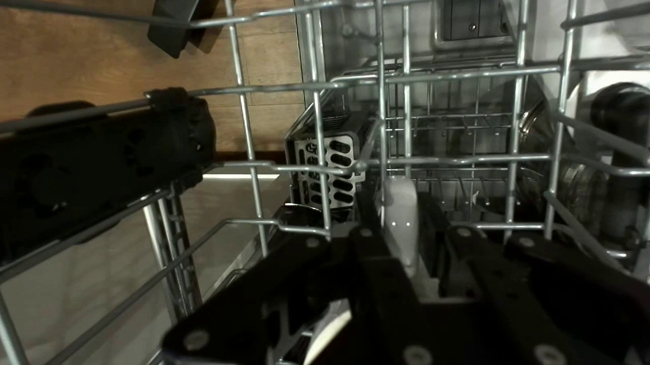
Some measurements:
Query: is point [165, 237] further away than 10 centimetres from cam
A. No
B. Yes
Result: B
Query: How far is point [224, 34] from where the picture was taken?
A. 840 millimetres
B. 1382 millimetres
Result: A
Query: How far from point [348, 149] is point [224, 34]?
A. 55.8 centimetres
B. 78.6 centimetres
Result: A
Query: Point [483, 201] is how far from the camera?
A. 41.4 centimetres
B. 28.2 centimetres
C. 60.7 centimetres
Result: C
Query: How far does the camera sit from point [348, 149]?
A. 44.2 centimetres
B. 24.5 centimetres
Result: A
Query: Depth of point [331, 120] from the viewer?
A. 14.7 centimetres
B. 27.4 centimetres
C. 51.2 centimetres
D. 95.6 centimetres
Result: C
